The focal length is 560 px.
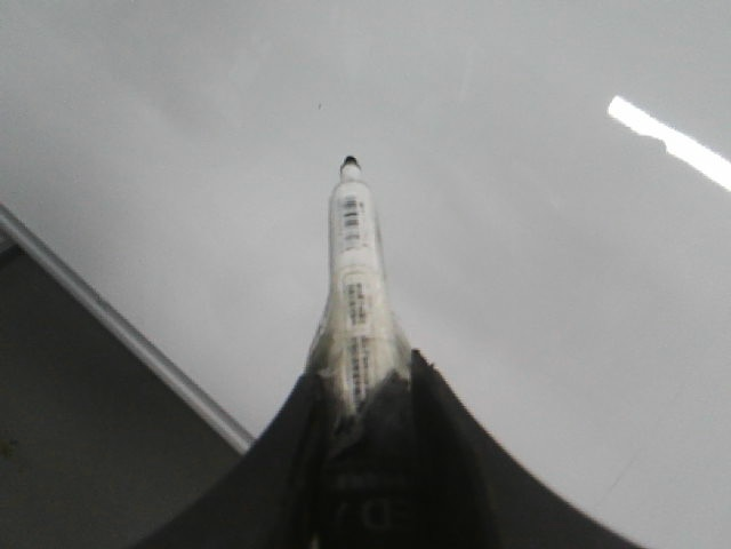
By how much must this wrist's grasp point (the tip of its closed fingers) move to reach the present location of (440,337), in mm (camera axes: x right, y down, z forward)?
(44, 14, 220)

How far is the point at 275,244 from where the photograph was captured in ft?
1.229

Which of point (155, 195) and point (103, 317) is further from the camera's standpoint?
point (103, 317)

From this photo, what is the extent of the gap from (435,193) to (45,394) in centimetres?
103.9

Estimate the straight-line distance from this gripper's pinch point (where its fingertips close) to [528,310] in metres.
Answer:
0.216

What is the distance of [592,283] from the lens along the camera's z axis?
29.7cm

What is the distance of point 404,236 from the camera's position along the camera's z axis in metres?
0.336

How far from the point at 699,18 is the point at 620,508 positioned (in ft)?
0.822

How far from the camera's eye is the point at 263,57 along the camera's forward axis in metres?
0.356

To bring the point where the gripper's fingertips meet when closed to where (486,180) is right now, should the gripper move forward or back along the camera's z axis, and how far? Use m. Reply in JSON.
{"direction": "forward", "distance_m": 0.195}

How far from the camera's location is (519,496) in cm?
7.1

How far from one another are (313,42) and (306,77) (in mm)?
20

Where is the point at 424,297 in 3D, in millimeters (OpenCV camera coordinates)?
(37, 22, 337)

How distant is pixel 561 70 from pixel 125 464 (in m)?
1.036

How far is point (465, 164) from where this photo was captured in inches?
12.38

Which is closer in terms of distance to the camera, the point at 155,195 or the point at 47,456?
the point at 155,195

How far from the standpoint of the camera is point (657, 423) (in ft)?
0.969

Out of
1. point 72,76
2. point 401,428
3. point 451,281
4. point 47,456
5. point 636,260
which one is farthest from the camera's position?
point 47,456

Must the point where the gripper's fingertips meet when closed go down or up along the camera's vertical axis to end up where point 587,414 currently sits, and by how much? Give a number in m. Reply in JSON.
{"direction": "down", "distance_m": 0.051}

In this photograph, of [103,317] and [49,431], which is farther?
[49,431]

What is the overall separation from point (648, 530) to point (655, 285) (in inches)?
5.26

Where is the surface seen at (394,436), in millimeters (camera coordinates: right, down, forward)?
(5, 27, 89)

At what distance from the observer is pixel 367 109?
1.092ft

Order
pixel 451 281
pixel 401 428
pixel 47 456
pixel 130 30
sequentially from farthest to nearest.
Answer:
pixel 47 456, pixel 130 30, pixel 451 281, pixel 401 428

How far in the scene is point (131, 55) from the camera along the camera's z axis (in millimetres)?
401

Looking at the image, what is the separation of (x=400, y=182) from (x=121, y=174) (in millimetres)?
221

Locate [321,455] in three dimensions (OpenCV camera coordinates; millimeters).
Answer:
(-6, 29, 84)
